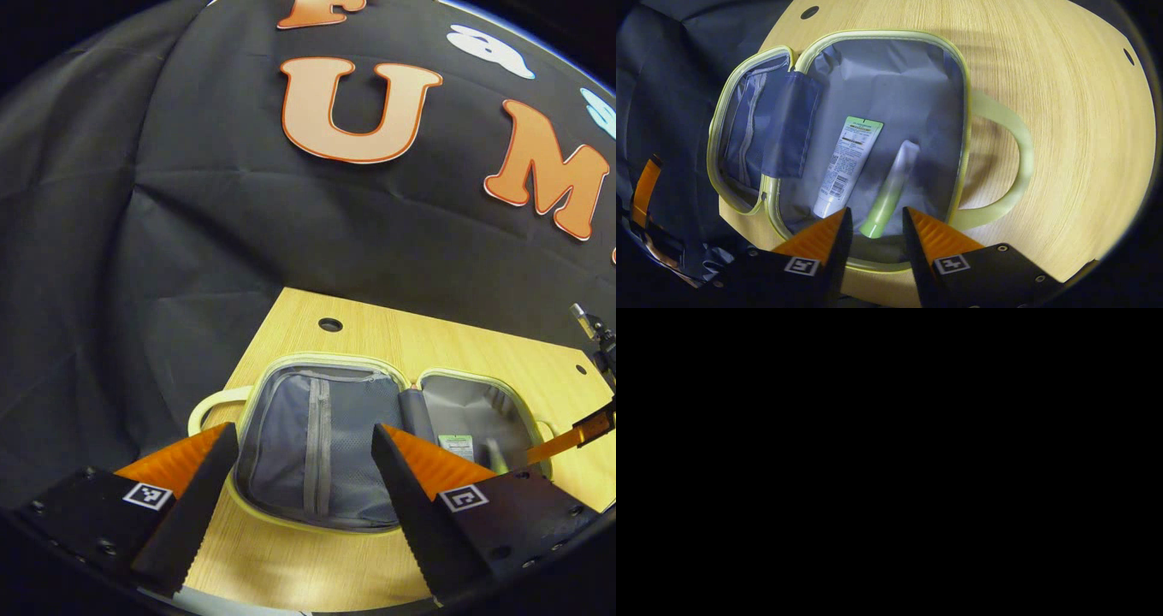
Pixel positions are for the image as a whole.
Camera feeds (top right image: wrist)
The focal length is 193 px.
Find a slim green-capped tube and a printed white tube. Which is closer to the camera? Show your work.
Slim green-capped tube: at (891, 187), depth ≈ 20.0 cm
Printed white tube: at (847, 165), depth ≈ 22.7 cm
Compare the depths: 20.0 < 22.7
Answer: slim green-capped tube
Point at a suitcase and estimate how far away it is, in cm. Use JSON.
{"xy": [961, 88], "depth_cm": 17.0}
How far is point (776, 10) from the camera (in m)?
0.462
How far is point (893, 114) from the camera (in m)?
0.241
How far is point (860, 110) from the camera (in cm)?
25.9
